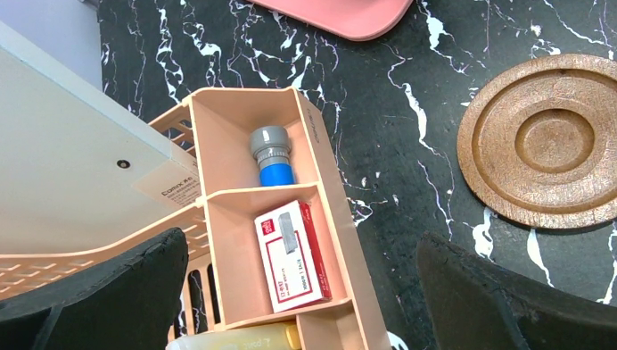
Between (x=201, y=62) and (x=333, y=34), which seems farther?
(x=201, y=62)

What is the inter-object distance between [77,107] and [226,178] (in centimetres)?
10.1

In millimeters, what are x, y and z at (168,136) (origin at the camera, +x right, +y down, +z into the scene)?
(-116, -32, 321)

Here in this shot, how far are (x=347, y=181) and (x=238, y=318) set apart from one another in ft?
0.43

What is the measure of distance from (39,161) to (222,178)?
0.368 ft

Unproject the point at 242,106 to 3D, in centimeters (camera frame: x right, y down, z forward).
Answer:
(-5.1, -5.3, 30.1)

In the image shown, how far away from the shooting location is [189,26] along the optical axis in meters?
0.45

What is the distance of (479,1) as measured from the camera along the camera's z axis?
0.941 feet

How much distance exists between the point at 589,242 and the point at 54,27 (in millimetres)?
665

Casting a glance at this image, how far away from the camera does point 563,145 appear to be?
23.0cm

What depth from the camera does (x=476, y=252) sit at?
241mm

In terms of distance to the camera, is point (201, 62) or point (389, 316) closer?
point (389, 316)

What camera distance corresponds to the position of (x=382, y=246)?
0.27 meters

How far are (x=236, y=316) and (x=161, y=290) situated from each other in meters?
0.11

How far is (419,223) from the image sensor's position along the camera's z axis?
0.862 feet

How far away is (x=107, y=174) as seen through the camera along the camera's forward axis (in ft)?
0.83

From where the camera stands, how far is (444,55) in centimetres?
28.8

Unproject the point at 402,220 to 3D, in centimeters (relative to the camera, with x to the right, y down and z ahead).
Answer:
(6.6, 3.2, 26.9)

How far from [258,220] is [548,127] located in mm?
197

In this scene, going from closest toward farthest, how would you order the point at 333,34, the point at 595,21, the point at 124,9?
the point at 595,21
the point at 333,34
the point at 124,9

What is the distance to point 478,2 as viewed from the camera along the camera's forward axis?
0.941 feet

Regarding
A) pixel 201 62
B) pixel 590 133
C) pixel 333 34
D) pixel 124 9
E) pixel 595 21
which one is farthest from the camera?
pixel 124 9
